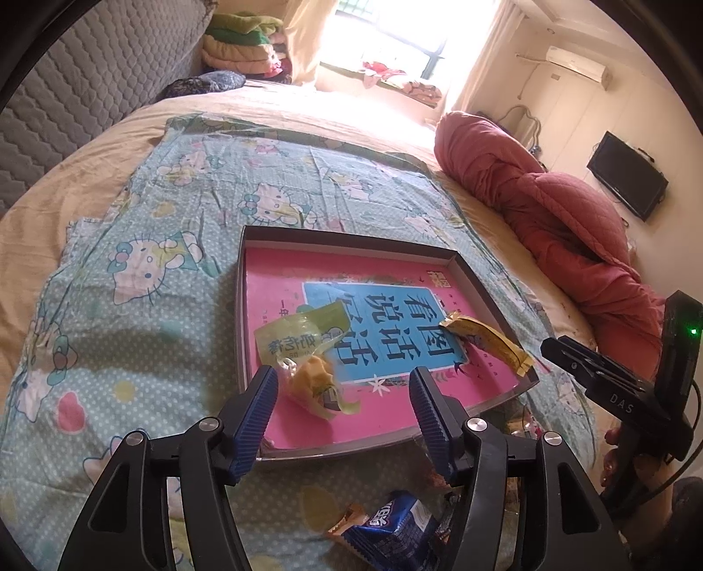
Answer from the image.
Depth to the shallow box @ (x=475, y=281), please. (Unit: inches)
13.7 in
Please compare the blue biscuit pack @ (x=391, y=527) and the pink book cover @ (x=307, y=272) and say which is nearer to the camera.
the blue biscuit pack
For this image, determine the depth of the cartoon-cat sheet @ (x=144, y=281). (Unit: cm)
19.7 cm
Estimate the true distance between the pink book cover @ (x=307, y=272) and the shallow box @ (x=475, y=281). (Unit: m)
0.230 m
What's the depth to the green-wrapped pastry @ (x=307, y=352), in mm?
194 mm
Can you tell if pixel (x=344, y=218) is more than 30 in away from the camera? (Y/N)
N
